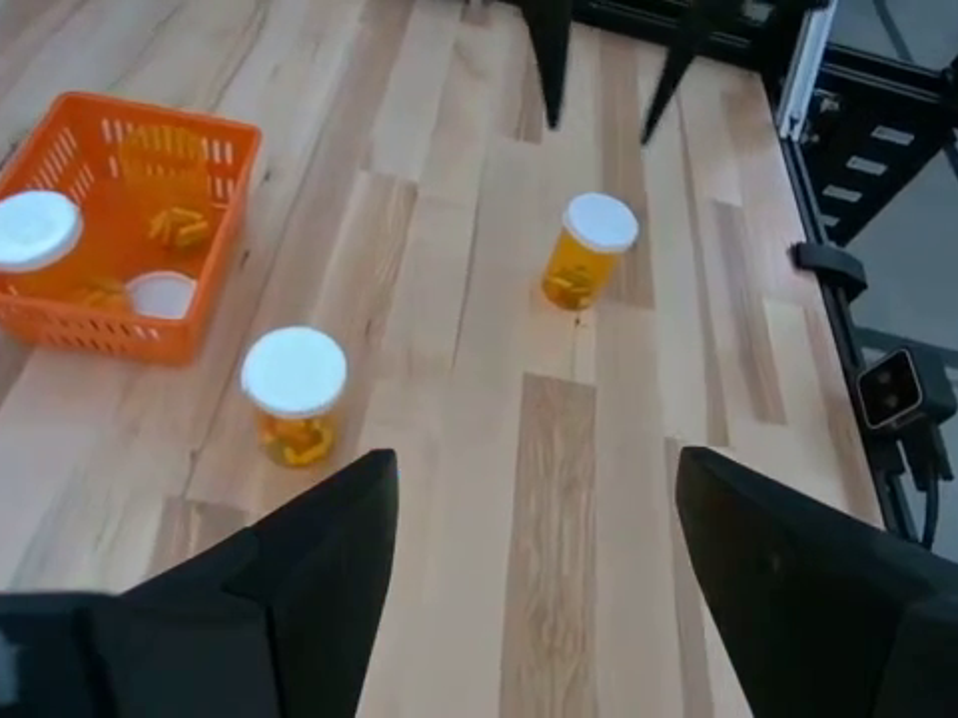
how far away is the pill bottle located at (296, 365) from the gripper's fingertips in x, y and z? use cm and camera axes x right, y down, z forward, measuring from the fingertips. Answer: (-9.5, -1.8, 17.9)
